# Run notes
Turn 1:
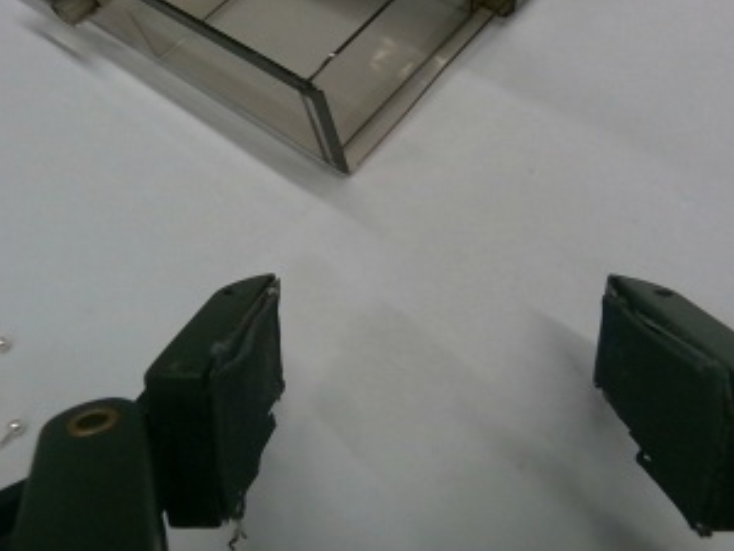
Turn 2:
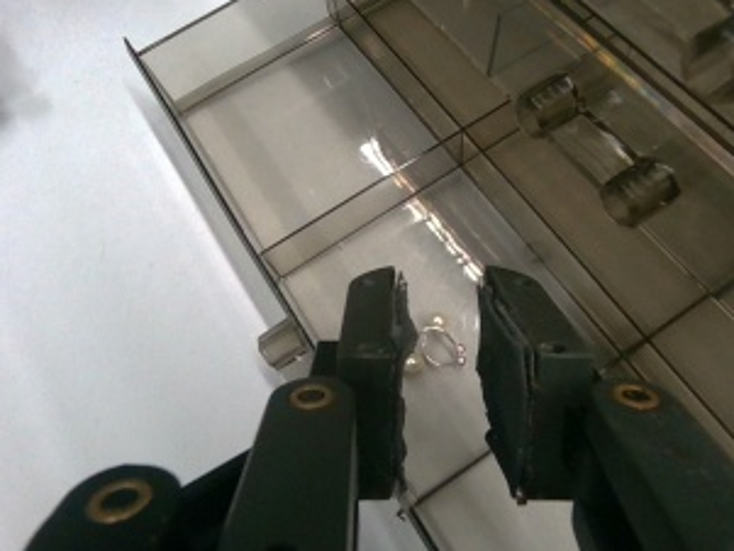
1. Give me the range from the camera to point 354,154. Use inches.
6.6 inches from the camera.
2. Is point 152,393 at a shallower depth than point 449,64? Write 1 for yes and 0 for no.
1
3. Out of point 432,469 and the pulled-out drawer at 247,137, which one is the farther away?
The farther one is the pulled-out drawer at 247,137.
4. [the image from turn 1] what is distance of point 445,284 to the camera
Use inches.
Estimated at 4.8 inches.
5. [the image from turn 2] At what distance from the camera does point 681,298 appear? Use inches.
5.5 inches or so.
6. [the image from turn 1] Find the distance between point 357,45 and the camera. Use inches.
It's roughly 5.0 inches from the lens.
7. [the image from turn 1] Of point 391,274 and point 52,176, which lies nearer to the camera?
The nearer one is point 391,274.
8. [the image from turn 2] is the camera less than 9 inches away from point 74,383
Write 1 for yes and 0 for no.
1
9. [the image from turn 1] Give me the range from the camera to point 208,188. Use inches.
5.7 inches from the camera.
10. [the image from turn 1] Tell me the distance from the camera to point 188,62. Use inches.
It's about 6.2 inches away.
